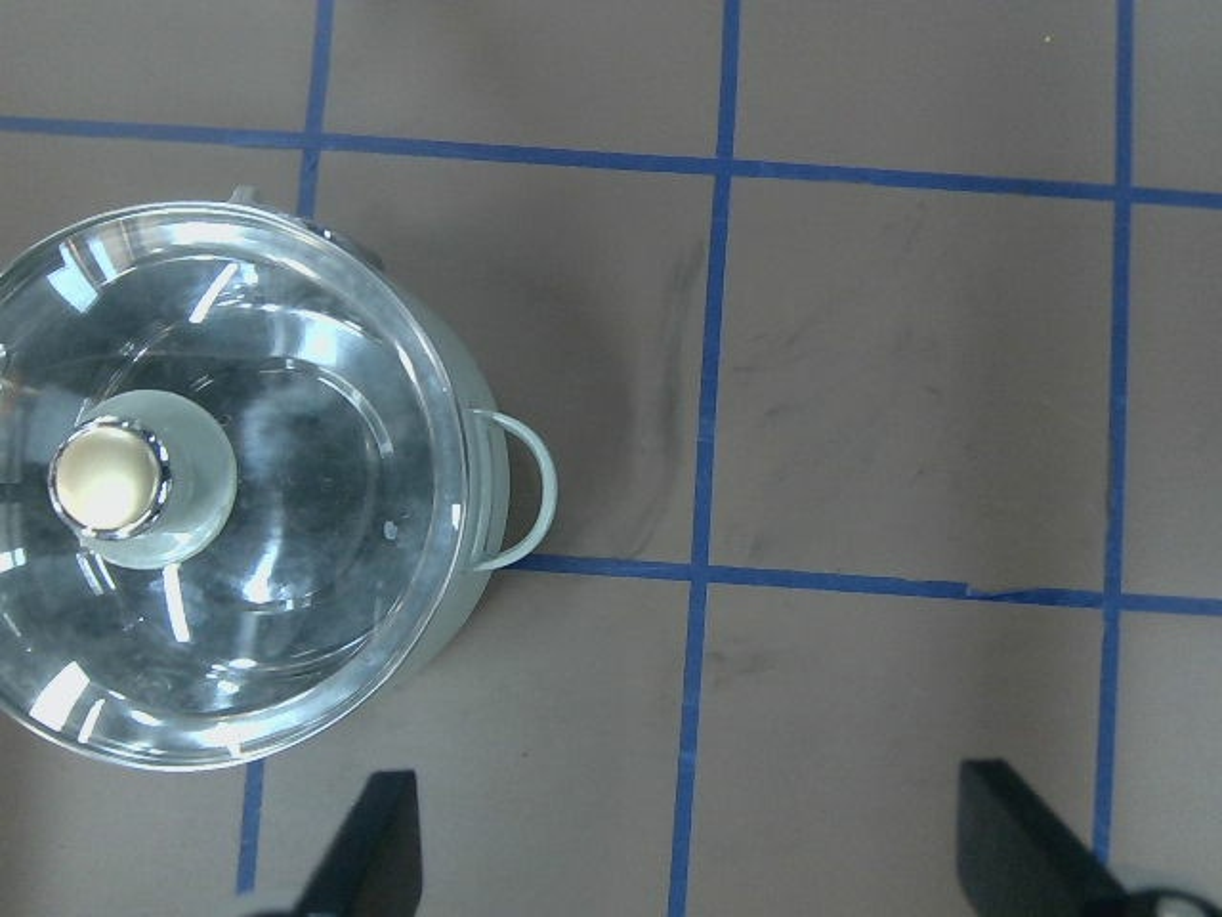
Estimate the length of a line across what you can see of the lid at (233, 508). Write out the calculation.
Real size ≈ 23.5 cm
Endpoints: (233, 205), (233, 761)
Size in the image = 761 - 205 = 556 px
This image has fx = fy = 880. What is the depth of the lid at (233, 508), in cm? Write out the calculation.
Distance = focal length * real size / size in the image = 880 * 23.5 / 556 = 37.2 cm
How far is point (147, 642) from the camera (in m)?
0.392
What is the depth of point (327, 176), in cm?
51.4
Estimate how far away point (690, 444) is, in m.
0.509
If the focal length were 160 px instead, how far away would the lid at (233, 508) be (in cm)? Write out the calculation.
Distance = focal length * real size / size in the image = 160 * 23.5 / 556 = 6.8 cm
